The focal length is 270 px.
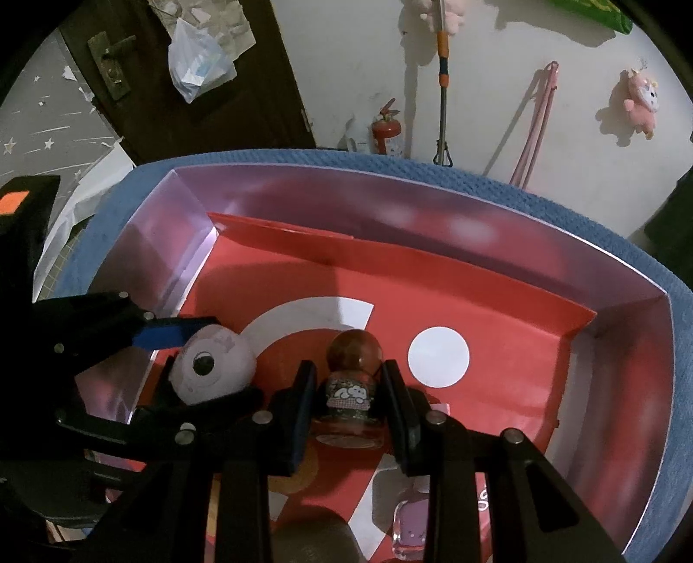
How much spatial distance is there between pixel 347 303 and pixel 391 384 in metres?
0.06

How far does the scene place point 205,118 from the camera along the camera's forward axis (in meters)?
0.65

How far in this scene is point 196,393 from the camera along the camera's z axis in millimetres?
116

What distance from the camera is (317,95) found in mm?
975

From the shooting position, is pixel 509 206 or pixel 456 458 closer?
pixel 456 458

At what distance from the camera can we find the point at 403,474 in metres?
0.11

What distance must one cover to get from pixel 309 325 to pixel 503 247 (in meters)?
0.11

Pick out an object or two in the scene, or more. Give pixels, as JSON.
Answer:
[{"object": "small clear bottle", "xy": [409, 530]}]

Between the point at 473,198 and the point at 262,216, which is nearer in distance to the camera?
the point at 473,198

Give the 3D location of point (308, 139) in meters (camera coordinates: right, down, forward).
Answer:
(-0.207, -0.858, 1.212)

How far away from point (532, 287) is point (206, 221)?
0.769 feet

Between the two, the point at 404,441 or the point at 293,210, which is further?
the point at 293,210

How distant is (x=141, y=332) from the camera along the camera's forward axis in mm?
113

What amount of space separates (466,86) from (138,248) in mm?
1088

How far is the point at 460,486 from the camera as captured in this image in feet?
0.16

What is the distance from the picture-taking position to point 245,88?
72.4 cm

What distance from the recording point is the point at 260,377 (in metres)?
0.14

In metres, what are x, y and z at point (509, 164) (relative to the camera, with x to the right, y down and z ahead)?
(0.700, -0.587, 0.877)
